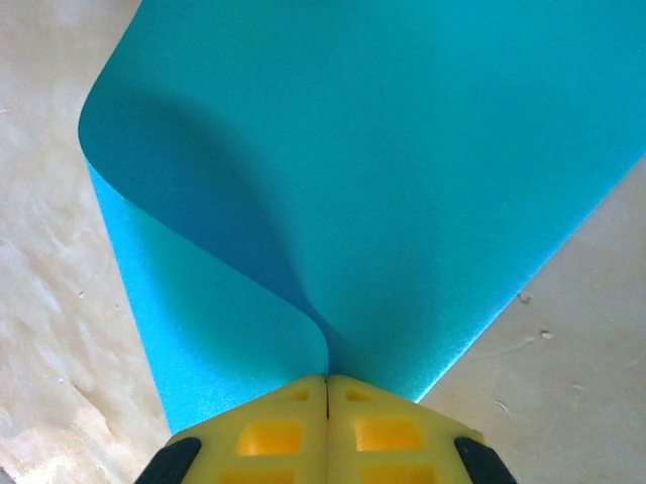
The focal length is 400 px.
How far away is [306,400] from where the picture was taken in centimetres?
7.8

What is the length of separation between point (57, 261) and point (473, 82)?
0.134 metres

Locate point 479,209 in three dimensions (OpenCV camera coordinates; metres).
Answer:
(0.028, -0.007, 0.071)

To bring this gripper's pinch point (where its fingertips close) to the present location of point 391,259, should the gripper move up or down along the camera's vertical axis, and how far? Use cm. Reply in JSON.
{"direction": "up", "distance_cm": 3.3}

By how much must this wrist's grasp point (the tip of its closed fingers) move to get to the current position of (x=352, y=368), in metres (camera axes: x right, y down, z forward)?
(0.006, -0.008, -0.005)

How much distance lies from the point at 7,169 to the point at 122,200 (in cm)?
5.6

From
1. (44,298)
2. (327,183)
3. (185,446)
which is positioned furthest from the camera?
(44,298)

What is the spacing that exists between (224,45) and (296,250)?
47 millimetres

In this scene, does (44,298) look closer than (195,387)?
No

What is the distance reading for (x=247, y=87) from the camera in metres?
0.085

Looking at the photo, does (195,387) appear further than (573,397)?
Yes

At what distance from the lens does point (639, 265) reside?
0.063 metres

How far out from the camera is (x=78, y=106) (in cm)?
11.0

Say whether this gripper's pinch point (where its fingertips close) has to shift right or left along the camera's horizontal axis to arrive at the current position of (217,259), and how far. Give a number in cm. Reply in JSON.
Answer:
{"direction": "left", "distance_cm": 2.7}

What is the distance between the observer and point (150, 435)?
0.129m

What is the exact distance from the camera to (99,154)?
0.109 metres

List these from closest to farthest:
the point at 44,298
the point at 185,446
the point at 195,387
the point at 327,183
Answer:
the point at 185,446 < the point at 327,183 < the point at 195,387 < the point at 44,298

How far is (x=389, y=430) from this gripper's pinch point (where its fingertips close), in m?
0.025

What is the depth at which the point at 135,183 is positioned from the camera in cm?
10.6

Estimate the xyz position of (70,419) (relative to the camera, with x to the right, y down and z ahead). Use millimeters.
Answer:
(-96, 66, 148)

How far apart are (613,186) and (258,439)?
0.242 feet

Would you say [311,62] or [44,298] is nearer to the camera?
[311,62]

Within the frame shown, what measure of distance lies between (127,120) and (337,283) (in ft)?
0.229

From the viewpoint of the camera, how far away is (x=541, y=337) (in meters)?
0.072

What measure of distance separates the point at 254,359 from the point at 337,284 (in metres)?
0.031

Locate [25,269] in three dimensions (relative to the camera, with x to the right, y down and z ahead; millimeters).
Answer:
(-106, 8, 139)

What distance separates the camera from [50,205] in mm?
125
